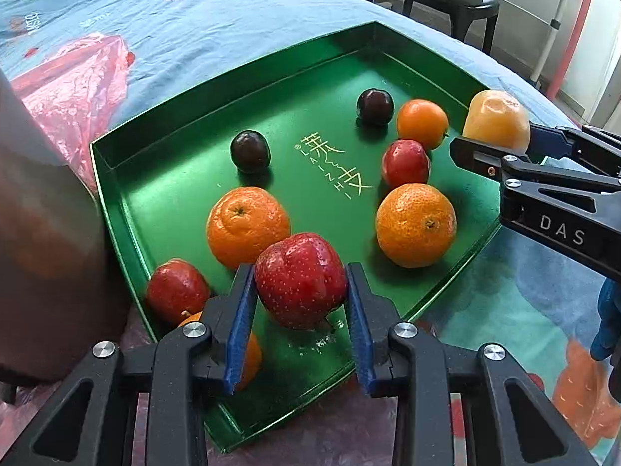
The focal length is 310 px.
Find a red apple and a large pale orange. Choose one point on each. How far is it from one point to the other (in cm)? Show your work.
Red apple: pixel (301, 295), depth ≈ 9.6 cm
Large pale orange: pixel (495, 119), depth ≈ 14.1 cm
Difference in the image plane ≈ 13.1 cm
Depth difference = 14.1 − 9.6 = 4.5 cm
Straight-line distance = √(difference in the image plane² + depth difference²) = √(13.1² + 4.5²) = 13.9 cm
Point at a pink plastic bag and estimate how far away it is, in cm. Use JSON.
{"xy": [86, 75], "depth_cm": 30.0}
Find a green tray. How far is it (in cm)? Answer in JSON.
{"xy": [176, 155], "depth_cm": 21.9}
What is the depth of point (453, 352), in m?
0.071
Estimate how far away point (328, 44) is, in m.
0.269
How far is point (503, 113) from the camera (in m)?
0.139
